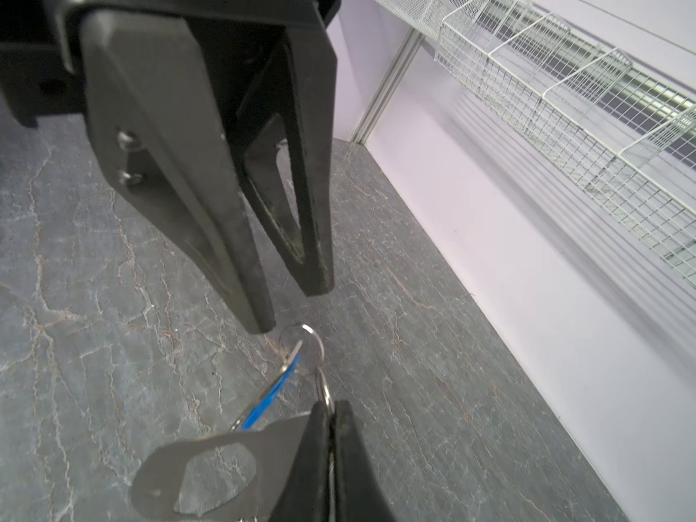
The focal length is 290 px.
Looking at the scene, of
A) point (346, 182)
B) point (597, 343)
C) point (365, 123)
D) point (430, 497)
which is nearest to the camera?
point (430, 497)

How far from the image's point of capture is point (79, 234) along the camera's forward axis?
288 mm

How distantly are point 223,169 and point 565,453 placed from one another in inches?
23.95

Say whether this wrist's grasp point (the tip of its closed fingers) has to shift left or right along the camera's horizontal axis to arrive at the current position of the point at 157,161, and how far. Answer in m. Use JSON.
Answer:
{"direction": "left", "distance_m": 0.041}

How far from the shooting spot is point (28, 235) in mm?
263

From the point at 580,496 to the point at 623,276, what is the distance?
305 millimetres

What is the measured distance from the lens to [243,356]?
303mm

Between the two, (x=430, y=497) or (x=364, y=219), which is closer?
(x=430, y=497)

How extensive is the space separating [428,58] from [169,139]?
0.815 meters

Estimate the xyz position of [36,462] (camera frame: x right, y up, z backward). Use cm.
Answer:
(-21.1, -12.7, -18.8)

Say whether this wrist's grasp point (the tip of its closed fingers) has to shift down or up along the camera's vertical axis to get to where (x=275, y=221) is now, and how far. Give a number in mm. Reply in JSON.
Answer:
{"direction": "up", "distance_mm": 63}

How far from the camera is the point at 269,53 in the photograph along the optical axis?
9.1 centimetres

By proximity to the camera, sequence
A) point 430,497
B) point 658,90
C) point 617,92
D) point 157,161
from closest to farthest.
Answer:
point 157,161, point 430,497, point 658,90, point 617,92

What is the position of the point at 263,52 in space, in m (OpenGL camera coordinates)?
(-0.027, 0.062, -0.090)

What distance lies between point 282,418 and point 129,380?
13.9cm

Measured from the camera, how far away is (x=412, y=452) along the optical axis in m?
0.339

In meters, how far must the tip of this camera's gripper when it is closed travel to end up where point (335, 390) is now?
0.255

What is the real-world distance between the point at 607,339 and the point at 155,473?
0.623 m

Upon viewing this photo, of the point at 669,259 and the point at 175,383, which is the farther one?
the point at 669,259

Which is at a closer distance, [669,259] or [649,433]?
[669,259]

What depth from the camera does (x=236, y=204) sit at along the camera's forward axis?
0.078 meters

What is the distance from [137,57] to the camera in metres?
0.059

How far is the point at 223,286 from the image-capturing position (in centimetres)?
9.5

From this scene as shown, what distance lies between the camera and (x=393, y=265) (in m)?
0.546

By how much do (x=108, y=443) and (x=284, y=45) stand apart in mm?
279

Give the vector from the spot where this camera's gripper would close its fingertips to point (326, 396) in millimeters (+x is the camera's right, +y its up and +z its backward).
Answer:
(-14, -70, -179)

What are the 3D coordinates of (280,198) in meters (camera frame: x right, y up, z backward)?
(-0.030, 0.026, -0.126)
